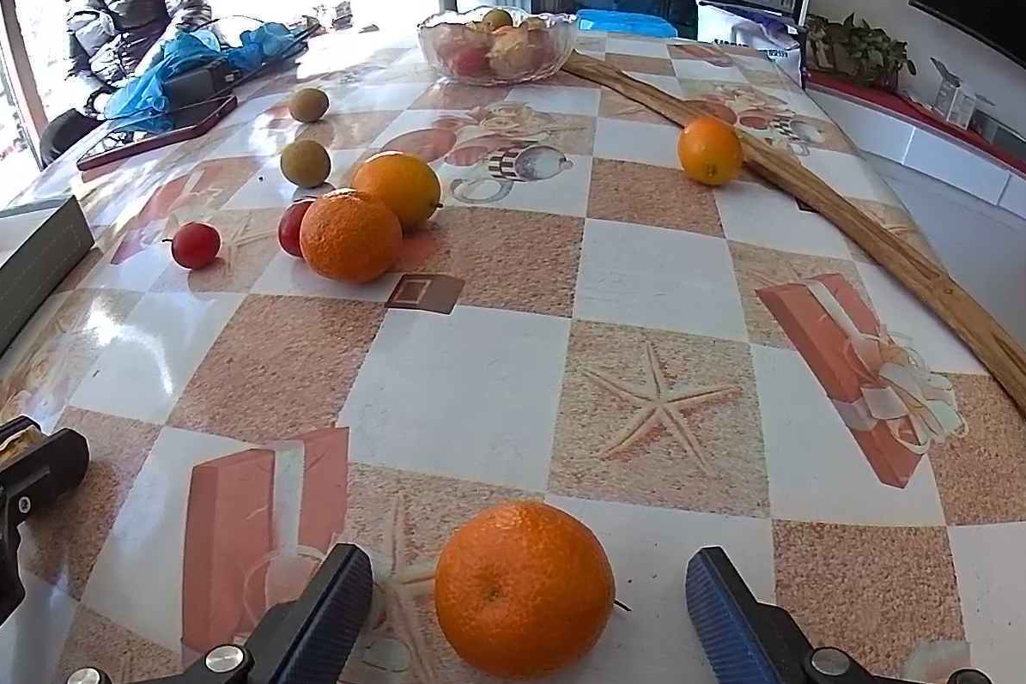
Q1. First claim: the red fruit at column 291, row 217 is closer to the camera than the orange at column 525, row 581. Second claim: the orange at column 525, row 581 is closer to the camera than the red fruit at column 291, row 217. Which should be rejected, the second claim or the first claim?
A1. the first claim

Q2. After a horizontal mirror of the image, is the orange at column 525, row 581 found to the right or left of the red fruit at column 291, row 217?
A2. left

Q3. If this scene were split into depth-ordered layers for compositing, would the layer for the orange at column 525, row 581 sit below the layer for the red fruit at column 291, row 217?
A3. no

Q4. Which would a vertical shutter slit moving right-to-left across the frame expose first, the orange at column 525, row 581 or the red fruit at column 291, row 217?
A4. the orange

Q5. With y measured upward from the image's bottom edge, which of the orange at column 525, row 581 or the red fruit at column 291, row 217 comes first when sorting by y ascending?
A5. the orange

